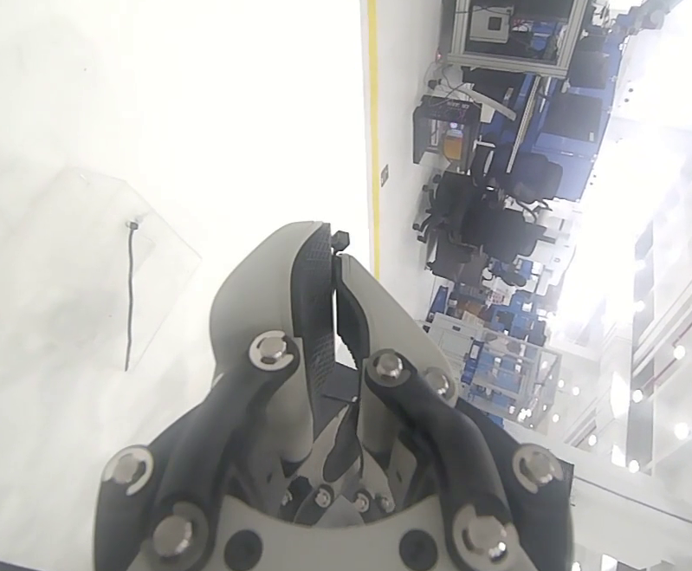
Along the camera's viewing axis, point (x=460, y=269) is 497.2 cm out.
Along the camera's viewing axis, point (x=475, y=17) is 279.5 cm out.
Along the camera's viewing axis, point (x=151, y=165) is 28.6 cm out.
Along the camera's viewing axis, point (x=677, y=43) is 582.9 cm out.
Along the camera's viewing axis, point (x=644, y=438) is 687.6 cm out.
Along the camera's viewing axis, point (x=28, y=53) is 19.3 cm out.
